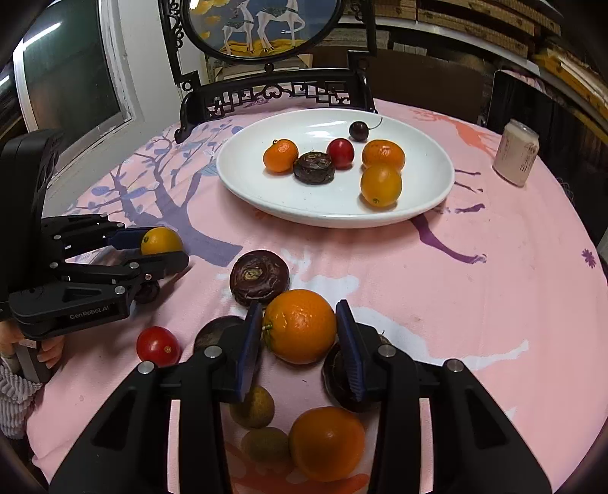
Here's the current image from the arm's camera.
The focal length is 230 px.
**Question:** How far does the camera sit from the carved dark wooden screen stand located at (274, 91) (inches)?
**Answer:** Looks like 15.2 in.

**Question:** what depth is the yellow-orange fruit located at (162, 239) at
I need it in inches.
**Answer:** The yellow-orange fruit located at (162, 239) sits about 6.3 in away.

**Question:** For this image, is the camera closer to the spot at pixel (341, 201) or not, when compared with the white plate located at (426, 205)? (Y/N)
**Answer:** N.

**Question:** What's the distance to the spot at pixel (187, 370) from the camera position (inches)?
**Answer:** About 2.5 in.

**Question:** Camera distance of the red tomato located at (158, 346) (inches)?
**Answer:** Roughly 4.3 in from the viewpoint.

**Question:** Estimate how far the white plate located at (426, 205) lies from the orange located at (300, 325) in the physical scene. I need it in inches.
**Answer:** Around 4.9 in, point to point.

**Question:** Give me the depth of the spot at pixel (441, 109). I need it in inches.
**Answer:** Maybe 29.8 in.

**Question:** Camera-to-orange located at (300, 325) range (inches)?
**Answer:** Looks like 4.1 in.

